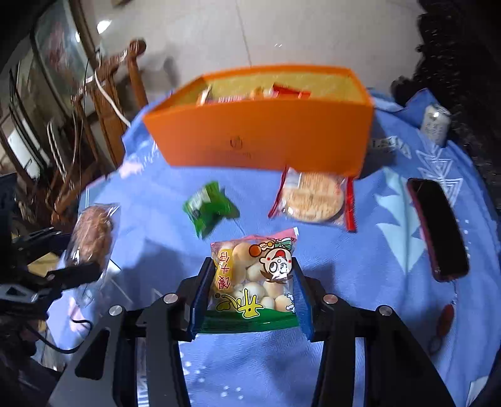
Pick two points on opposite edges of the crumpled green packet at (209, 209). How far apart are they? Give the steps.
True span: about 5.1 cm
Edge pixels: (197, 190), (218, 223)
Span in the image = sqrt((218 - 197)^2 + (223 - 190)^2) = 39 px
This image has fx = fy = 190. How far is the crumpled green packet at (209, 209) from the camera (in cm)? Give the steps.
Distance from the camera = focal length * true span / span in the image = 190 * 5.1 / 39 = 24.8 cm
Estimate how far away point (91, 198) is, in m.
0.615
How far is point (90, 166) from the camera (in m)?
0.735
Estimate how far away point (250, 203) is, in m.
0.258
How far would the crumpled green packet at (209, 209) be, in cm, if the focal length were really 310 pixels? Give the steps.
Distance from the camera = focal length * true span / span in the image = 310 * 5.1 / 39 = 40.5 cm
